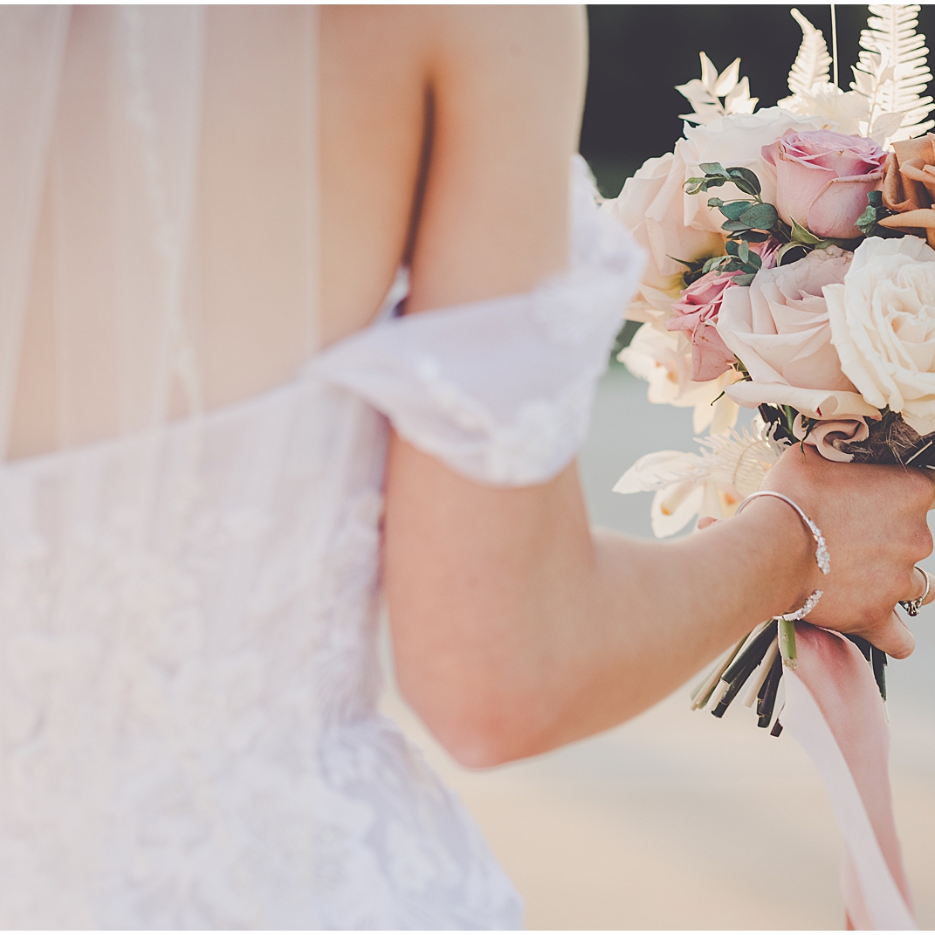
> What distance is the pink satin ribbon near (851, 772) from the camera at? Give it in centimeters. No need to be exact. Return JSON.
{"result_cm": 71}
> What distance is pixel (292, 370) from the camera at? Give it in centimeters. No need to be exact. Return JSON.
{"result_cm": 52}
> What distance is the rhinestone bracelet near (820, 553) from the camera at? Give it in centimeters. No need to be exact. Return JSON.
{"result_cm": 68}
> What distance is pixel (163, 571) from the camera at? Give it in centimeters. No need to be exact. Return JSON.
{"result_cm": 52}
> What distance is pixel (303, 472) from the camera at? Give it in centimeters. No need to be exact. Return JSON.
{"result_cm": 52}
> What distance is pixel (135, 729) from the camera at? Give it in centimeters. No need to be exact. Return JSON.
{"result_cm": 52}
